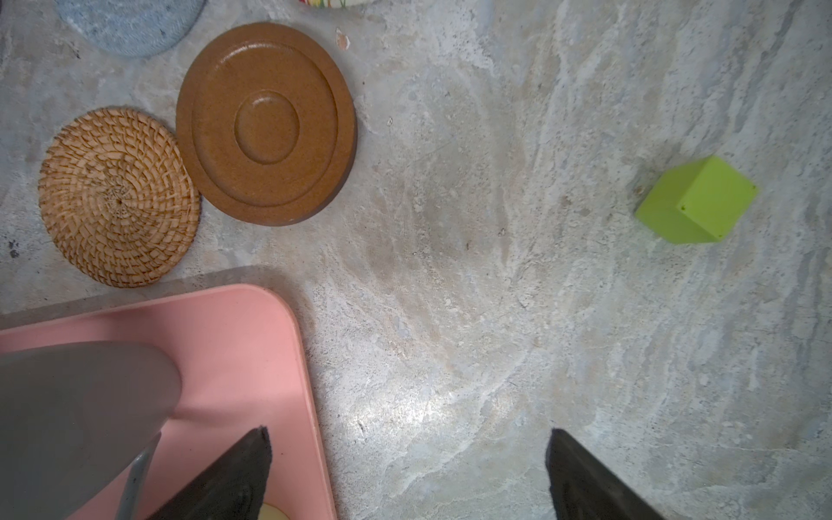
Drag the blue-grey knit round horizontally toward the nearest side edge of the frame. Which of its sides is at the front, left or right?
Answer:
left
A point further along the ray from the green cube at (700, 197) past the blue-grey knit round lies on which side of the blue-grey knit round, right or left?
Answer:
left
